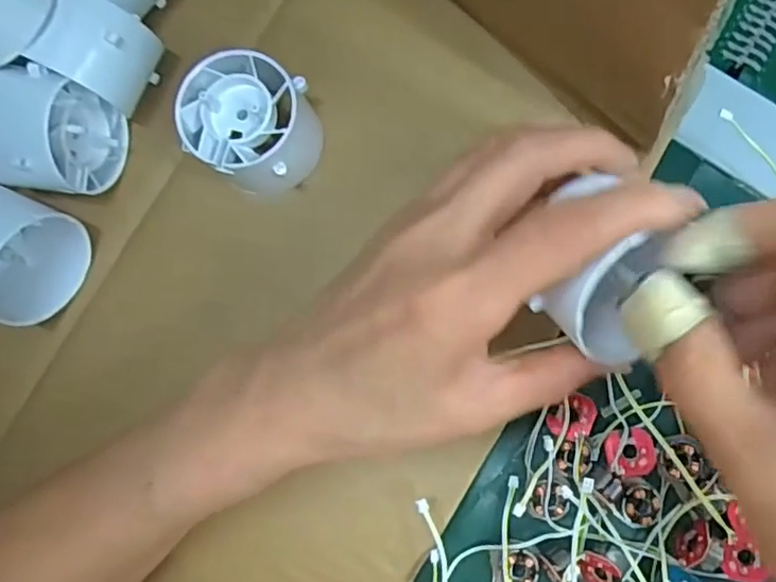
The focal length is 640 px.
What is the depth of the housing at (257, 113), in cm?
26.5
